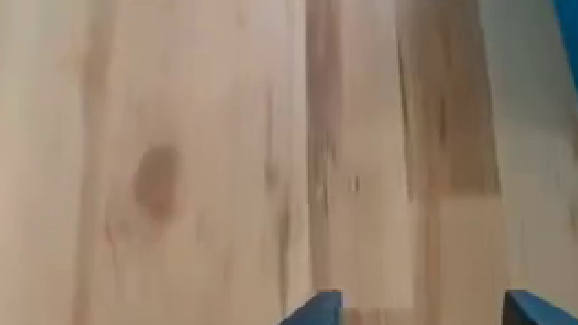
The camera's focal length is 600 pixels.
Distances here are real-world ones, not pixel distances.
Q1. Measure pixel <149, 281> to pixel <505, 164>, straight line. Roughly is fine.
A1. 17 centimeters

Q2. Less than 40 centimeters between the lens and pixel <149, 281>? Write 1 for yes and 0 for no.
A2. 1

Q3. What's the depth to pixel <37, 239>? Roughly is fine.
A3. 26 centimeters

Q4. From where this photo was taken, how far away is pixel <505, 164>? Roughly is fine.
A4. 27 centimeters

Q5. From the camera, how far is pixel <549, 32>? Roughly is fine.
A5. 30 centimeters

